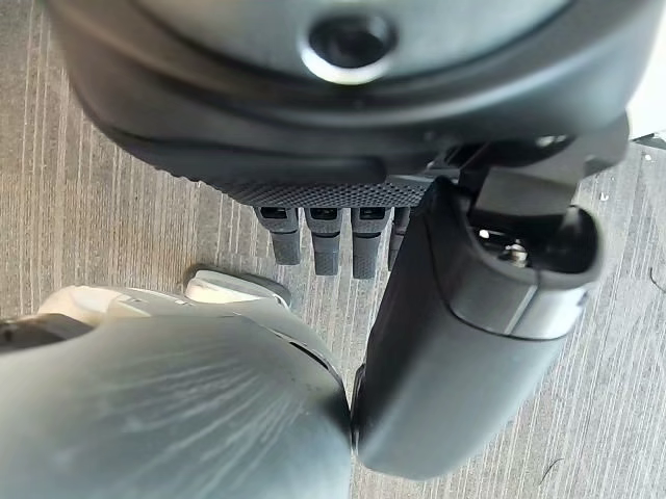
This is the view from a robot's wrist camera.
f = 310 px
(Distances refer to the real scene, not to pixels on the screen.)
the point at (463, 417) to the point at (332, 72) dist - 7.3 centimeters
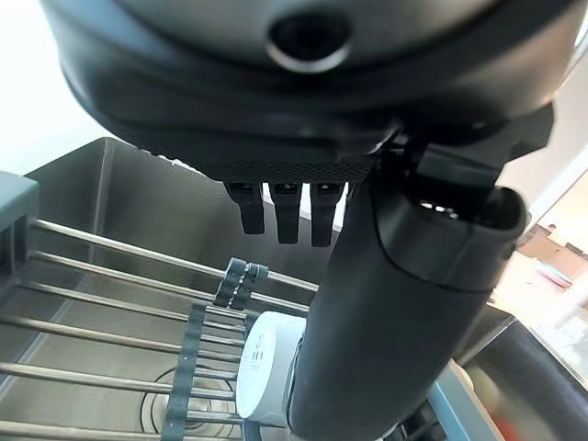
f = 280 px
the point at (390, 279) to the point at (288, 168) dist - 4.0 centimeters
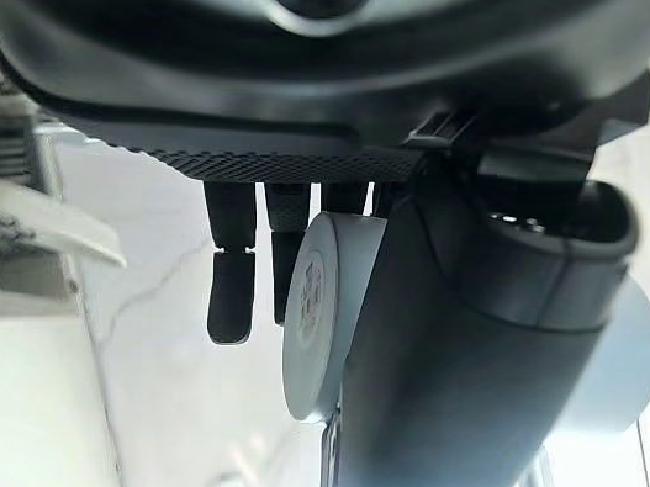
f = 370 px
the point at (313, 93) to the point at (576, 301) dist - 5.0 centimeters
